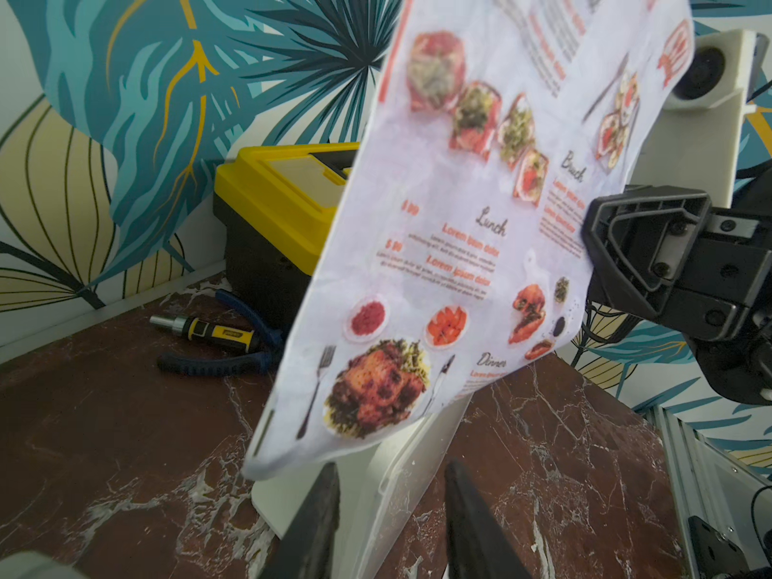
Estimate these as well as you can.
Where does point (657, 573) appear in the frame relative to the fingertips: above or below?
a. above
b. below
b.
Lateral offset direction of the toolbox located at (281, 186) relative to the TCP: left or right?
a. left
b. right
a.
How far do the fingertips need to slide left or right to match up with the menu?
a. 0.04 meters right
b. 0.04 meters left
a.
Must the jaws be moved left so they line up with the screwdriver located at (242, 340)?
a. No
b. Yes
b.
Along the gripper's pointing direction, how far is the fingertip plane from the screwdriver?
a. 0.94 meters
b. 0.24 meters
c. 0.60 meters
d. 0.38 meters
b.
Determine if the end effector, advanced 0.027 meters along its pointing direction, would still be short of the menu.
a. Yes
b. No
a.
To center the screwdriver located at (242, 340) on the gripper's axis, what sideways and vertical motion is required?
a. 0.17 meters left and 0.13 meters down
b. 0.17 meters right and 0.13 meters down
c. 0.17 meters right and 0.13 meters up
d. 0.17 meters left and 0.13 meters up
a.
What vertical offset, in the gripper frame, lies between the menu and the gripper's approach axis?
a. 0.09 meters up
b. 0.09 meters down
a.
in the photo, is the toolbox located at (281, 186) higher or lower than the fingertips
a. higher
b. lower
a.
